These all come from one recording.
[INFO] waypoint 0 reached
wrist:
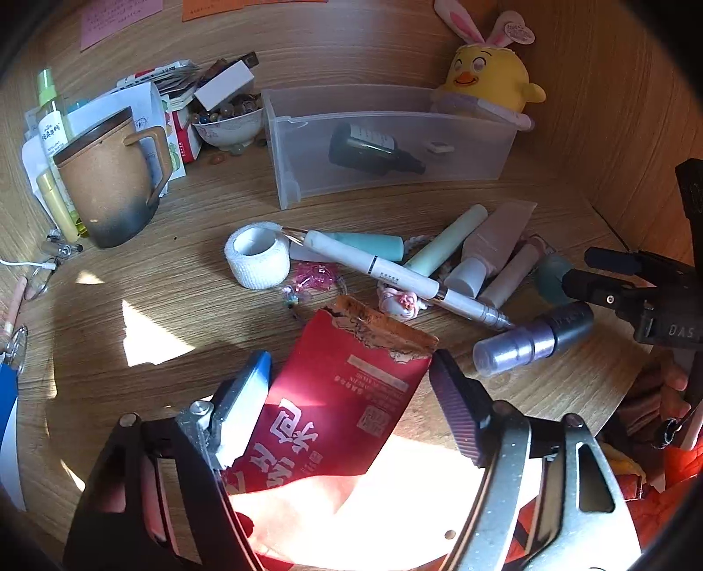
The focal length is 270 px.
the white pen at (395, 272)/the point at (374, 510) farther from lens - the white pen at (395, 272)
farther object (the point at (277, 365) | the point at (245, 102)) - the point at (245, 102)
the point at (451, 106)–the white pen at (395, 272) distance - 31.9cm
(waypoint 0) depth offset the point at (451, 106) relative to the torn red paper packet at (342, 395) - 20.5cm
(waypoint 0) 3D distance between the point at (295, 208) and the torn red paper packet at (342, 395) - 16.3cm
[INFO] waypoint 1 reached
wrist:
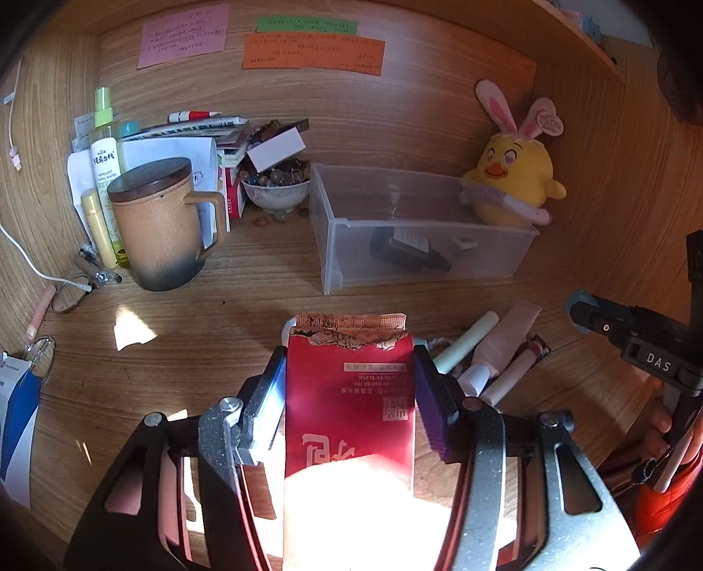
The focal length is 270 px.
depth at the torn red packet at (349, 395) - 9.8cm
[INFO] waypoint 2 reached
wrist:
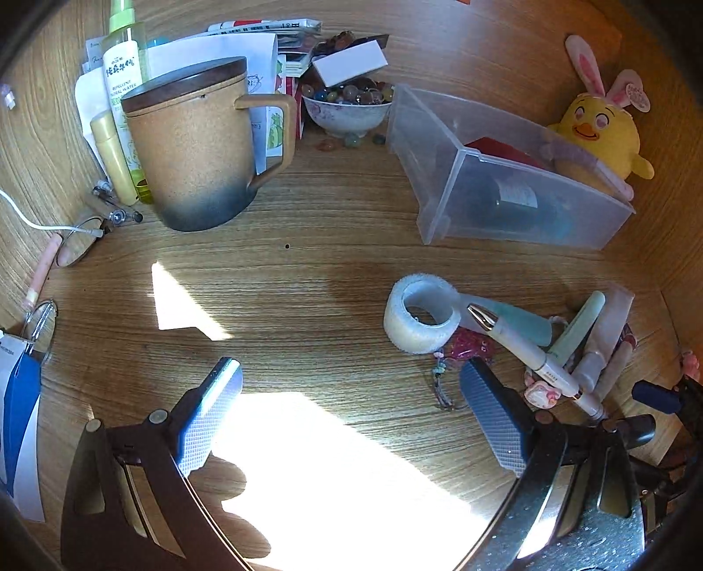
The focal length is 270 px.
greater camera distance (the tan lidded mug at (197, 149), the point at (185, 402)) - the tan lidded mug at (197, 149)
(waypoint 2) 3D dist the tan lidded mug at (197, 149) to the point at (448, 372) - 19.2cm
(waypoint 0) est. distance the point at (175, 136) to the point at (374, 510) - 37.4cm
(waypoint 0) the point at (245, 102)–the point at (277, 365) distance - 31.7cm
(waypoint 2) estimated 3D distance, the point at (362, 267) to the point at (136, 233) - 19.5cm
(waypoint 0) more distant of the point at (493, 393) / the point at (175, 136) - the point at (175, 136)
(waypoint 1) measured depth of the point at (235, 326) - 21.3cm
